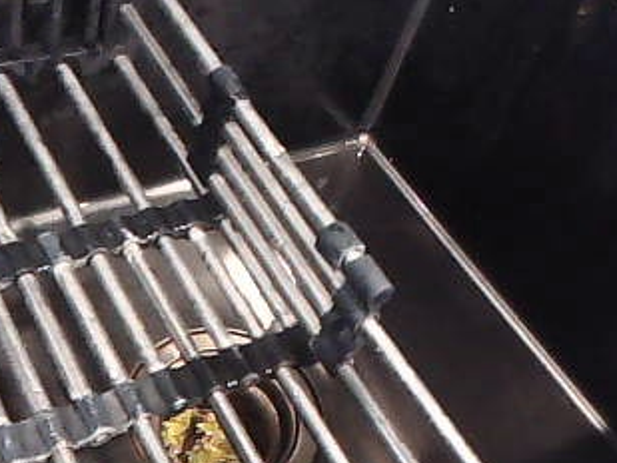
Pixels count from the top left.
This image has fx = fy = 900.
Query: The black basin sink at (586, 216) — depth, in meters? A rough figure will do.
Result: 0.55 m.
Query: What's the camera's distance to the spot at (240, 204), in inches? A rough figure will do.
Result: 16 in.
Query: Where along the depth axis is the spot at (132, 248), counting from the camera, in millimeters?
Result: 386 mm.
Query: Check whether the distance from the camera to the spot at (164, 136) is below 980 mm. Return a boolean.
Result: True
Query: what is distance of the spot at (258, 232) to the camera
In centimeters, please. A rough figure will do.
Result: 39 cm.
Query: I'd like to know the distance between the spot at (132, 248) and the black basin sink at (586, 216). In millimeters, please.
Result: 290 mm.
